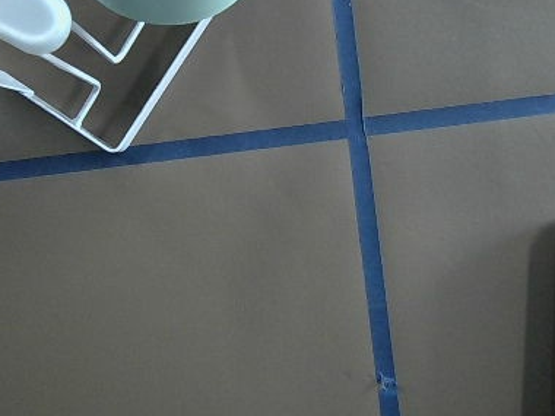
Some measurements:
Estimate, in the real 3D scene, the distance from the point at (x=262, y=50) to the point at (x=222, y=292). Roughly is fine. ~127 mm
Estimate depth: the point at (x=262, y=50). Roughly is fine. ~345 mm
please estimate depth for the point at (x=282, y=278)
Roughly is fine. ~354 mm
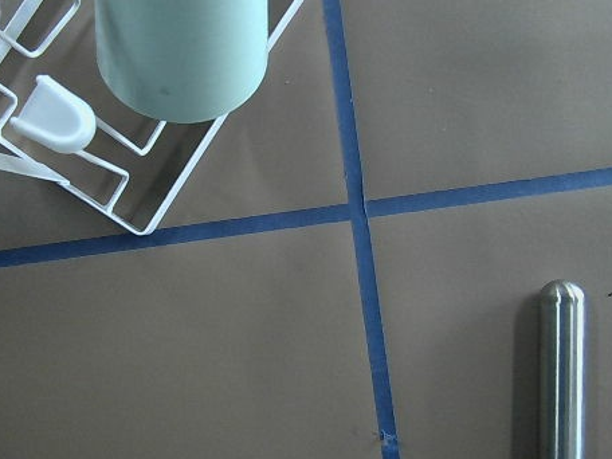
Estimate, in the real 3D scene, the distance from the point at (x=532, y=142) to the point at (x=440, y=71). Roughly is fine. ~66 mm
Estimate depth: the point at (x=383, y=404). Roughly is fine. ~360 mm
please estimate depth for the point at (x=282, y=278)
Roughly is fine. ~359 mm
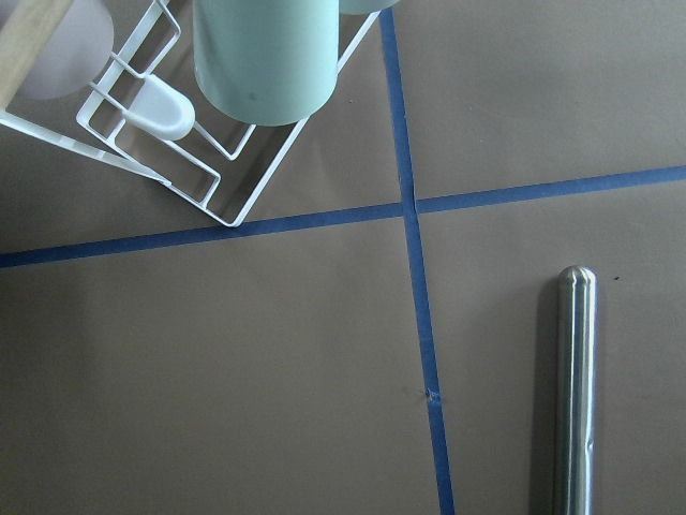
Estimate, in the real 3D scene, the distance from the point at (x=35, y=55) to the point at (x=639, y=350). Roughly is fine. ~384 mm
Estimate depth: the point at (x=189, y=37). Roughly is fine. ~344 mm
please estimate depth for the point at (x=641, y=372)
Roughly is fine. ~347 mm
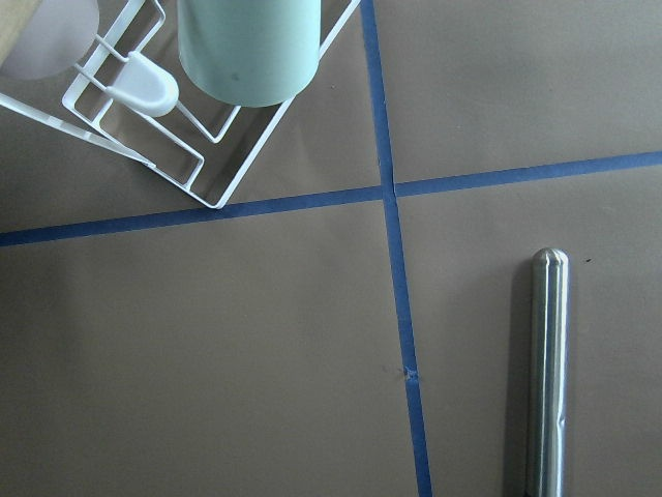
Estimate, in the real 3D scene, the distance from the point at (x=110, y=27) to the point at (x=552, y=141). Roughly is fine. ~325 mm
Estimate depth: the point at (x=185, y=130). Roughly is fine. ~343 mm
please estimate depth for the point at (x=110, y=27)
Roughly is fine. ~341 mm
